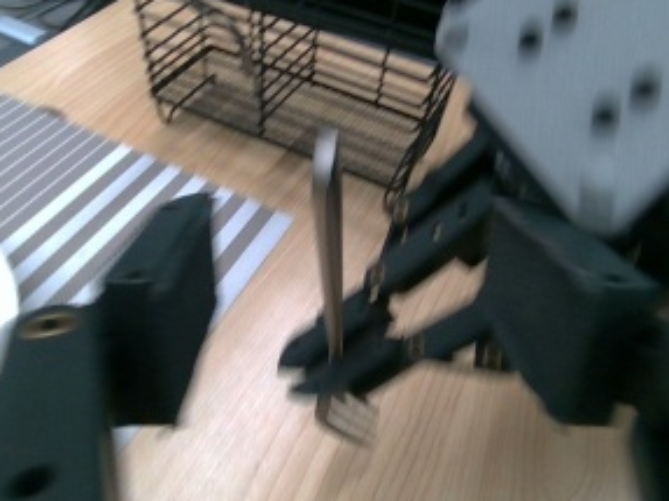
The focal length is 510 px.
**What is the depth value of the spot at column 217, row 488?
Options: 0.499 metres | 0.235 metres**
0.235 metres

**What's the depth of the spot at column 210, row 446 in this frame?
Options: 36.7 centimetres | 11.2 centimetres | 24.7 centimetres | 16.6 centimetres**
24.7 centimetres

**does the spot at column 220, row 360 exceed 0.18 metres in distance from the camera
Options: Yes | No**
Yes

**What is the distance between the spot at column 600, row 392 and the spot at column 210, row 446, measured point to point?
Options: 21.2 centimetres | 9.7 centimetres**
21.2 centimetres

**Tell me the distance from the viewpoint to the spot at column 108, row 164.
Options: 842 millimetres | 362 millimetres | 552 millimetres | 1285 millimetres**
362 millimetres

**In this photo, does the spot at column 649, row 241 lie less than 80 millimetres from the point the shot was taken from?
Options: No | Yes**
No

